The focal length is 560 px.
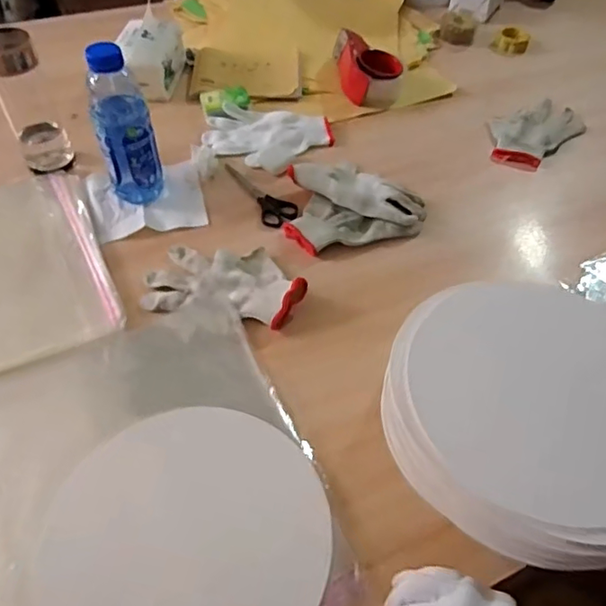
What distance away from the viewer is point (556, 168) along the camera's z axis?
847 millimetres

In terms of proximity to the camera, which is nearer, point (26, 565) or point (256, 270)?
point (26, 565)

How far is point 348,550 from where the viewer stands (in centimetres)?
49.0

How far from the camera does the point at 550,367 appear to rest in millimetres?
525

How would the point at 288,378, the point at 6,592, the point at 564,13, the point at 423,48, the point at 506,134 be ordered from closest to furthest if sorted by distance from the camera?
the point at 6,592 → the point at 288,378 → the point at 506,134 → the point at 423,48 → the point at 564,13

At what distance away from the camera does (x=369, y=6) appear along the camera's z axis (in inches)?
43.28

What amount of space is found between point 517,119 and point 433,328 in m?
0.547

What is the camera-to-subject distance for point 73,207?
75.0cm

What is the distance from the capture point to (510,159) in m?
0.836

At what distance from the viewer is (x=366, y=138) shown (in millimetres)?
865

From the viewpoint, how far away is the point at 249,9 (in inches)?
42.15

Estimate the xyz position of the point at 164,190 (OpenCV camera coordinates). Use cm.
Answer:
(-19.2, -15.7, 78.0)

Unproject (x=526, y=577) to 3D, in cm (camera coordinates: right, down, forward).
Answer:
(37.6, 46.2, 94.9)

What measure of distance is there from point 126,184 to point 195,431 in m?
0.360

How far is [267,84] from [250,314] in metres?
0.489

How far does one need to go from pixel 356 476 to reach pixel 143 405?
0.220 meters

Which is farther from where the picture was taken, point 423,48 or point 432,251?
point 423,48

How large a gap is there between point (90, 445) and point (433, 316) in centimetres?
35.0

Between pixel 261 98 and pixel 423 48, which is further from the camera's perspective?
pixel 423 48

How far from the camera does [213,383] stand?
0.590 m

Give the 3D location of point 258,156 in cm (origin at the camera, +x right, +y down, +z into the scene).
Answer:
(-6.5, -21.5, 81.8)

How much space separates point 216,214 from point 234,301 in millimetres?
164

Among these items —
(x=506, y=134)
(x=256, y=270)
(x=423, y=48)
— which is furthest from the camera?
(x=423, y=48)
